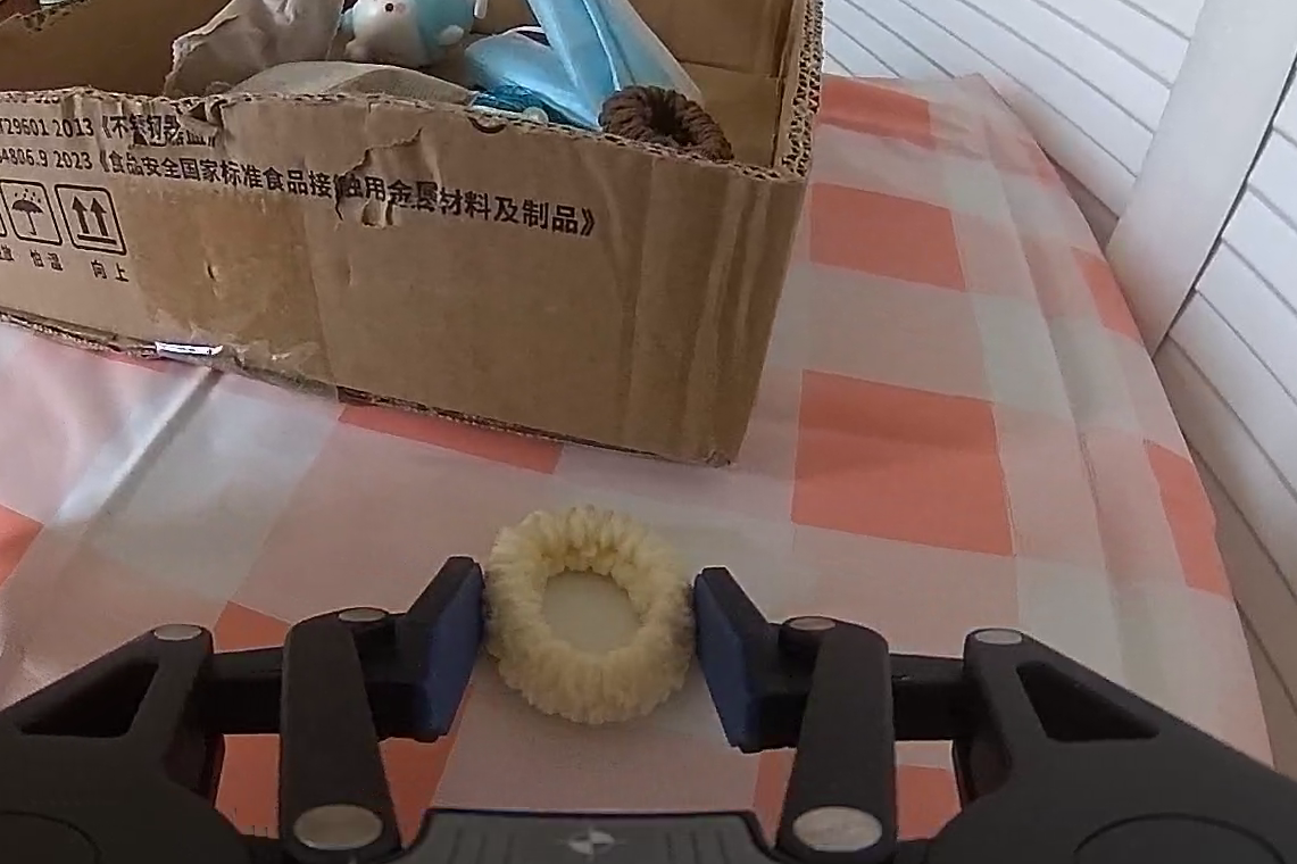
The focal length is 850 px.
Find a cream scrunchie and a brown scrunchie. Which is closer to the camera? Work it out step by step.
Cream scrunchie: at (628, 681), depth ≈ 14.6 cm
Brown scrunchie: at (659, 117), depth ≈ 25.6 cm
Depths: 14.6 < 25.6
Answer: cream scrunchie
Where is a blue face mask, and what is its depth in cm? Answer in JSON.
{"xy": [603, 50], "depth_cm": 27.2}
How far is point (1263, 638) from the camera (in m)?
0.238
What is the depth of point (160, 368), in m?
0.213
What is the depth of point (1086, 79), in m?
0.362
